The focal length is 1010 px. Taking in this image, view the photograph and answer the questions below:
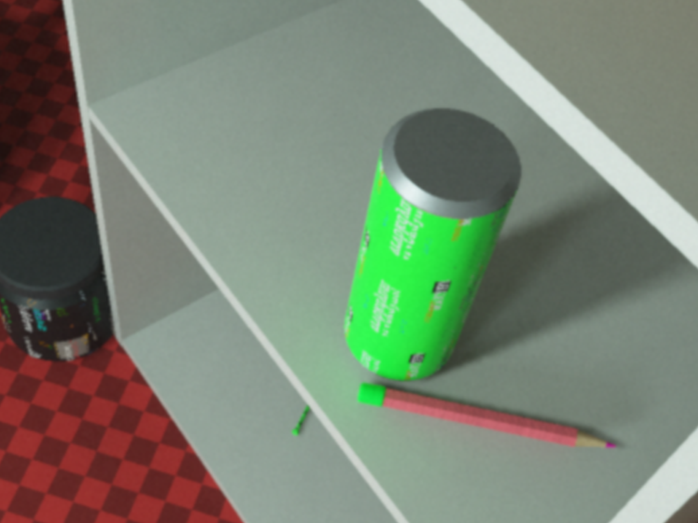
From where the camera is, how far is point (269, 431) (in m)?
0.719

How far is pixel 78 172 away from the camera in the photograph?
0.843 m

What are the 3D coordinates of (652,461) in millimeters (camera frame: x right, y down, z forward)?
(139, 91, 458)

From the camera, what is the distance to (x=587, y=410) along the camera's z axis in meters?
0.469

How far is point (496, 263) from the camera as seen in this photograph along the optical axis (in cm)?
51.2

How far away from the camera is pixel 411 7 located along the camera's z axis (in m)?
0.614

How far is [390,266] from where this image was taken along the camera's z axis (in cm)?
39.6

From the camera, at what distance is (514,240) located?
521 millimetres

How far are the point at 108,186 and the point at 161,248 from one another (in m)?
0.094

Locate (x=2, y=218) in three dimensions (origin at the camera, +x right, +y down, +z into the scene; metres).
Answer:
(-0.238, -0.029, 0.691)

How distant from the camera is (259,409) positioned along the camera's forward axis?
2.390ft

